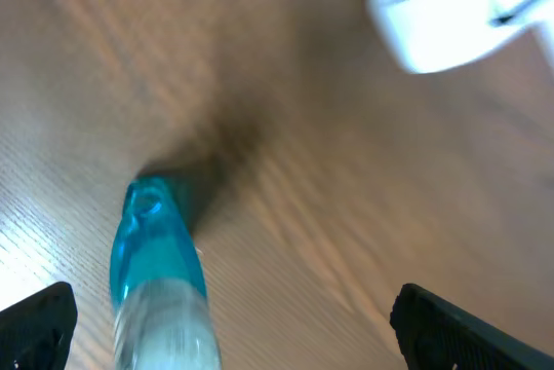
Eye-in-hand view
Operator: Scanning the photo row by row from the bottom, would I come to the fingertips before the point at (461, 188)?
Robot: Yes.
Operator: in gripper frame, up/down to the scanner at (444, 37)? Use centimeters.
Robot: Up 6.3 centimetres.
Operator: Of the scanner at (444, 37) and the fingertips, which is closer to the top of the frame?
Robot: The scanner at (444, 37).
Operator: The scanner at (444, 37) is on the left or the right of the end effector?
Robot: Right.
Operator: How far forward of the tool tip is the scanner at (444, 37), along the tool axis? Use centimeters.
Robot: About 20.5 centimetres.
